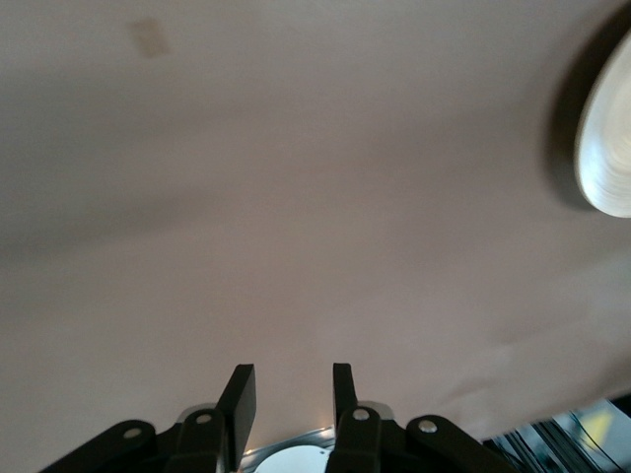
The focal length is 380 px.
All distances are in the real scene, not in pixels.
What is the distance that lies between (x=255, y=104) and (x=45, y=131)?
20.0 centimetres

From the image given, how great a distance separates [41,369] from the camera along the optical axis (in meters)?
0.486

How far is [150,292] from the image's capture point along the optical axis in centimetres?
46.8

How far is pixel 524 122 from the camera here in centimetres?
47.8

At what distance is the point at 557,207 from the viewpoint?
0.563 metres

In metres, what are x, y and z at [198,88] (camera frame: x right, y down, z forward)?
(-0.117, -0.149, 0.371)

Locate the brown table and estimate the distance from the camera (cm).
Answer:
(297, 197), 45.4 cm

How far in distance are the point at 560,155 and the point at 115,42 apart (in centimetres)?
54.6

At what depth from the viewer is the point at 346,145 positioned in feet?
1.434

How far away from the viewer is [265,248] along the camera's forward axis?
47.7cm

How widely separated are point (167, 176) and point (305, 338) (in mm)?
304

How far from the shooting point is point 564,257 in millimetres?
619

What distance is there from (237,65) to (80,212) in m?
0.226

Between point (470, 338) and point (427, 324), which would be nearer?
point (427, 324)

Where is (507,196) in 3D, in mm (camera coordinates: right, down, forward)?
(263, -62, 530)

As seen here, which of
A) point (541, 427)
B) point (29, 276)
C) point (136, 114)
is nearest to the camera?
point (136, 114)

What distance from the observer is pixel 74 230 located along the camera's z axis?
1.345ft

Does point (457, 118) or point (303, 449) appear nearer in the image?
point (457, 118)
